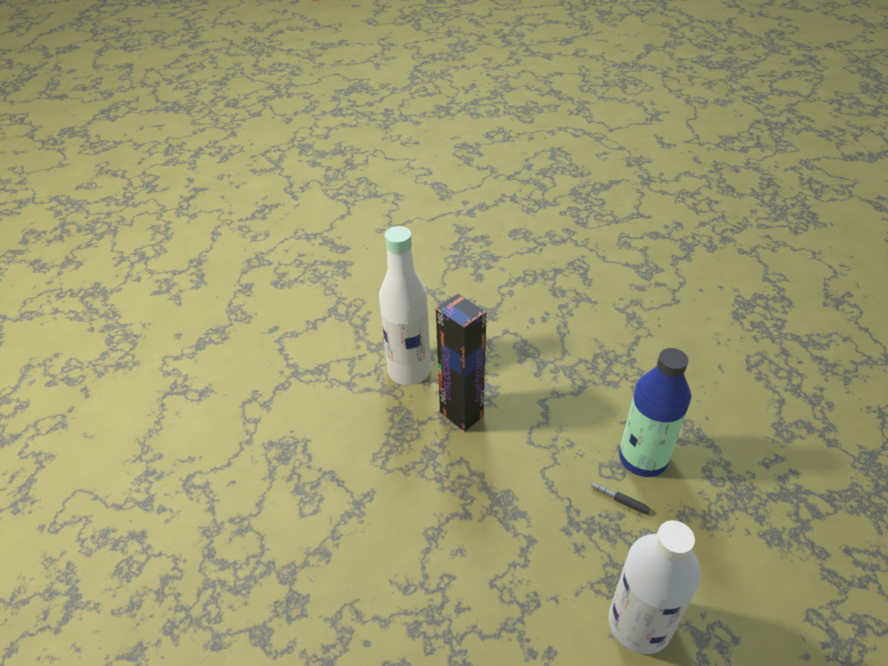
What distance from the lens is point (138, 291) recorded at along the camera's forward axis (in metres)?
1.100

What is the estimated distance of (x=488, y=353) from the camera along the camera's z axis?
98.8cm

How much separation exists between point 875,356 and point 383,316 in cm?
68.2

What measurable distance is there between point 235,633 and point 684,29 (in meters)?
1.734

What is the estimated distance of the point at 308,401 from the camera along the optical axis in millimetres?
932

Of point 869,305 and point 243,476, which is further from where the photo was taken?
point 869,305

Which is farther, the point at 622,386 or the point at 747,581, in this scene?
the point at 622,386

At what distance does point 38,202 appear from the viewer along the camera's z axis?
1.285 metres

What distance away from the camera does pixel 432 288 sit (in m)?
1.089

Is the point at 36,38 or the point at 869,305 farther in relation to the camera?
the point at 36,38

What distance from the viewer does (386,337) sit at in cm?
90.1

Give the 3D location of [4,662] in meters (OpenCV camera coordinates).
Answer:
(-0.440, 0.330, 0.699)

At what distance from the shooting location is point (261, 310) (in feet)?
3.485

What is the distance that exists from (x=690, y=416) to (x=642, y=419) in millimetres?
158

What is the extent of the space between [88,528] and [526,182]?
903mm

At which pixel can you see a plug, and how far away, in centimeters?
(623,499), 80.5 centimeters

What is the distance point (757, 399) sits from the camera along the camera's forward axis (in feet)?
3.013

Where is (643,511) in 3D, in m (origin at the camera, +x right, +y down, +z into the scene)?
(0.228, 0.204, 0.797)
